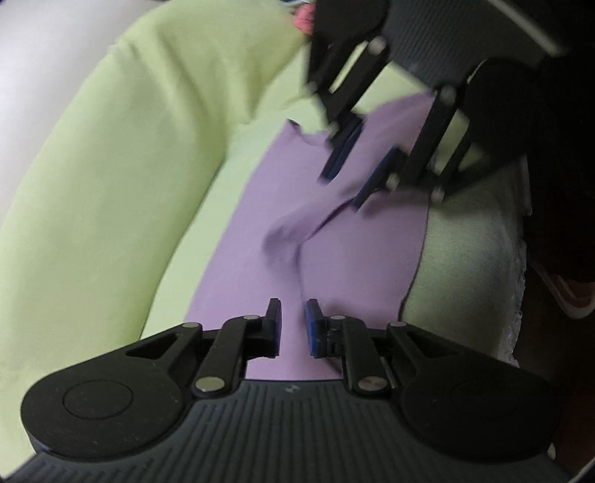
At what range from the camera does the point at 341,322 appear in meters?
0.104

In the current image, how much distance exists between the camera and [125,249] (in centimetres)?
57.4

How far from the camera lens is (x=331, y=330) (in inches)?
4.05

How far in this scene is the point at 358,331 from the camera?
9.2cm

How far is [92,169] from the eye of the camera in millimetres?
513

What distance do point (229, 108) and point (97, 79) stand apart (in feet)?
1.260

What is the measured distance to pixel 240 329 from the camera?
3.67 inches

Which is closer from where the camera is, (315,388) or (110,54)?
(315,388)

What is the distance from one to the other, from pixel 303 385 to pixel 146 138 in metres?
0.692

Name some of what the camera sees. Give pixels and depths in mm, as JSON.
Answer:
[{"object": "light green sheet", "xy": [111, 185], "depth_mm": 544}]

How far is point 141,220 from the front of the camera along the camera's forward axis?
591 mm

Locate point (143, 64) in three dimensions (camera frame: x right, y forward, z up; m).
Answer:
(-0.385, 0.533, 0.467)

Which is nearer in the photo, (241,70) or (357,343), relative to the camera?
(357,343)

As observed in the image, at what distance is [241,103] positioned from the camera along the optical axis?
0.687 m

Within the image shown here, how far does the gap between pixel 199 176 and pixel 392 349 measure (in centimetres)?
65.4

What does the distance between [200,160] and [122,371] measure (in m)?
0.669

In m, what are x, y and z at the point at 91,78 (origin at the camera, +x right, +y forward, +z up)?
(-0.507, 0.469, 0.420)

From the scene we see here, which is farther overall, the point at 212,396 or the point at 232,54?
the point at 232,54
